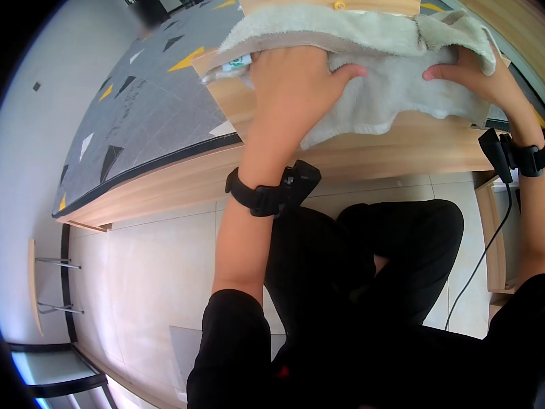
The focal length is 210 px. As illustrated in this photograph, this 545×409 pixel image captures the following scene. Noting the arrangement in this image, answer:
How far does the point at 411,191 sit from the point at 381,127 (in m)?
0.478

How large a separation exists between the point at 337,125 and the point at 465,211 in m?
0.632

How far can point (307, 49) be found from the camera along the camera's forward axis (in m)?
0.134

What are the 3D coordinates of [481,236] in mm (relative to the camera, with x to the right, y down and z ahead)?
(736, 101, 459)

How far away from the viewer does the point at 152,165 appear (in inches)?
14.67

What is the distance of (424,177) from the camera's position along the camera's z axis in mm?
584

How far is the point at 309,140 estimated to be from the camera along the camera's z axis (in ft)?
0.980

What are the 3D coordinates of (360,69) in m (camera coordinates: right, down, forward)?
(0.086, -0.145, 0.173)

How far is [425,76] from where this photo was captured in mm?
162

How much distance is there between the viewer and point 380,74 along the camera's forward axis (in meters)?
0.170

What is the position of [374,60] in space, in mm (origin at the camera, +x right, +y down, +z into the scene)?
(97, -153, 160)

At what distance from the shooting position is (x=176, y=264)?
30.91 inches

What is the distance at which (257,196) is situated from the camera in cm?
20.6

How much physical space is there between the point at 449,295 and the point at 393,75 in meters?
0.690

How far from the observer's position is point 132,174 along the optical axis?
37.9cm
